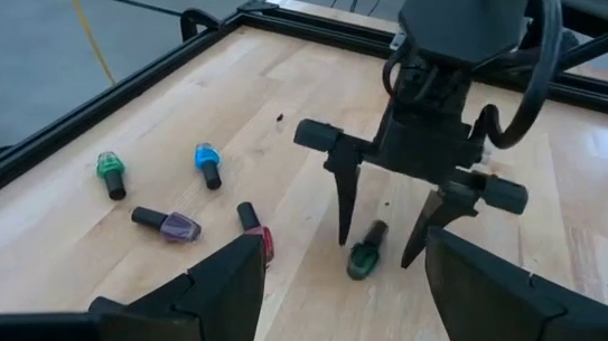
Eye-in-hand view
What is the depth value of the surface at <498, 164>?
approx. 43.2 cm

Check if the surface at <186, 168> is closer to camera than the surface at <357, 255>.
no

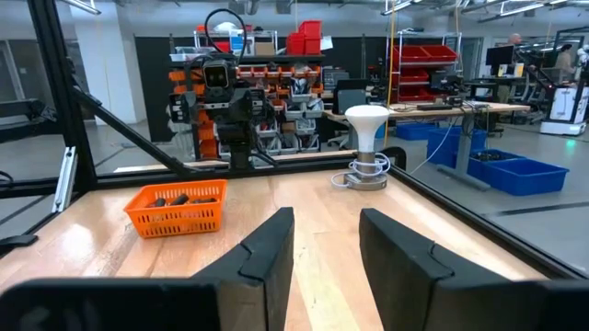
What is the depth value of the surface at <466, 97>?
approx. 317.2 cm

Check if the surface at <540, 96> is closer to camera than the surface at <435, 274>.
no

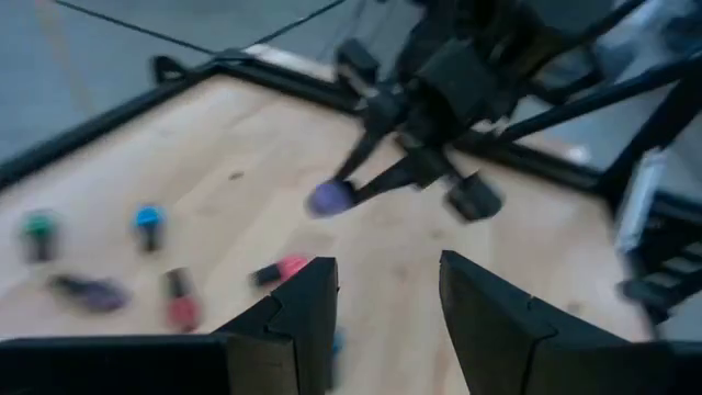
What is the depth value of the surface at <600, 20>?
approx. 21.5 cm

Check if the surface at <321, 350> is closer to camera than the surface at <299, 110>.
yes

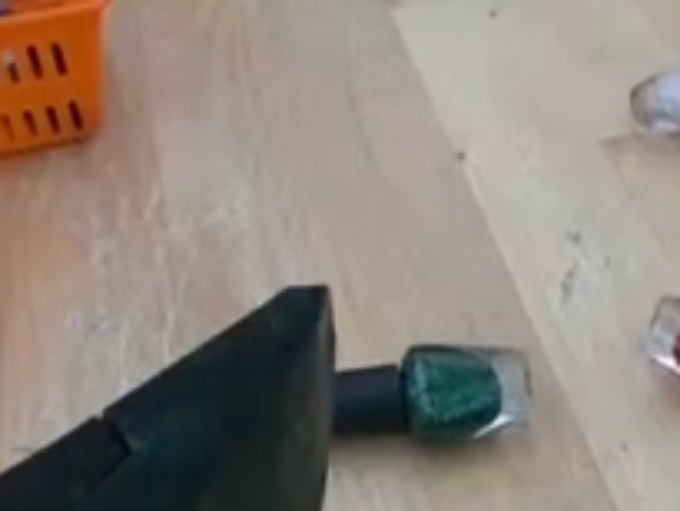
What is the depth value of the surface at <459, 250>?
approx. 31.5 cm

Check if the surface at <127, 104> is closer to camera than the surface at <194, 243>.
no

